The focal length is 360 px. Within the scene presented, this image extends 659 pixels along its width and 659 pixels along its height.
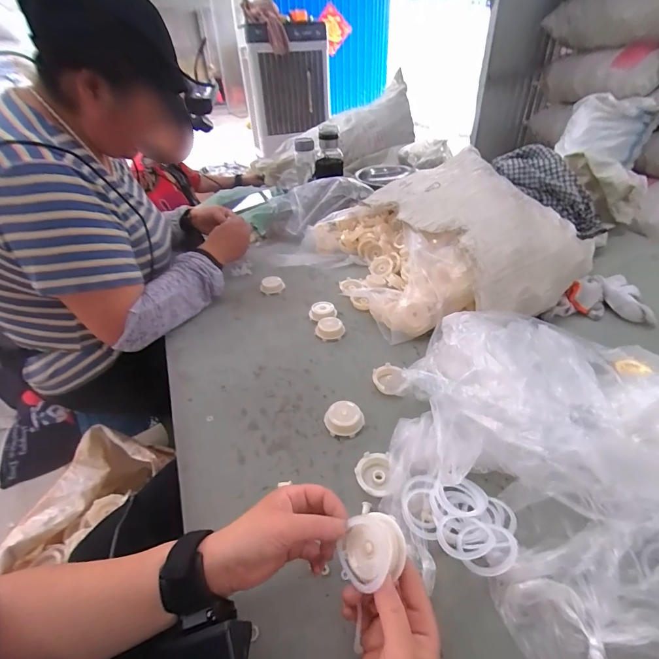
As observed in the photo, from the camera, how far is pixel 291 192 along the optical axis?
1.090m

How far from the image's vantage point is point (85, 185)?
0.585 metres

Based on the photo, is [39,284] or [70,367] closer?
[39,284]

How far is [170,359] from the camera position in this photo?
2.108ft

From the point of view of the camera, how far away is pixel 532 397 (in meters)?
0.363

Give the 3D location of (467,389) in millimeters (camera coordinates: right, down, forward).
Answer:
(145, 63, 382)

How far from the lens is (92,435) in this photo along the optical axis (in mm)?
715

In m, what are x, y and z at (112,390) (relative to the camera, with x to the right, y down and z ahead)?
(-0.524, 0.147, 0.879)

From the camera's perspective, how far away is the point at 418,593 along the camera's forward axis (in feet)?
0.954

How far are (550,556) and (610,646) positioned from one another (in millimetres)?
64

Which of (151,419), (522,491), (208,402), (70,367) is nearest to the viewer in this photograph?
(522,491)

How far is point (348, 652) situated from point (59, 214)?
2.201 ft

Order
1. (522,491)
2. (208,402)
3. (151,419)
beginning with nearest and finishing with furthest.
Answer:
1. (522,491)
2. (208,402)
3. (151,419)

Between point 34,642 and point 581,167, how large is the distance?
134.0cm

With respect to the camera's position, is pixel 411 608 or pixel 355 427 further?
pixel 355 427

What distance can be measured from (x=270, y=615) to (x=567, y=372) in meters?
0.385

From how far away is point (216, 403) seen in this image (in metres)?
0.558

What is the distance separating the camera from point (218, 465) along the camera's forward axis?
471 mm

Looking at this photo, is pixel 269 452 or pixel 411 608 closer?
pixel 411 608

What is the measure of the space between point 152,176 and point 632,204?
1553 mm

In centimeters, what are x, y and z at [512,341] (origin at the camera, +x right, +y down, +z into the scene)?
(21.5, 1.4, 43.0)

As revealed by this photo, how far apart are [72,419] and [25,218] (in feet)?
1.624

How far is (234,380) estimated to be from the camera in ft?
1.958
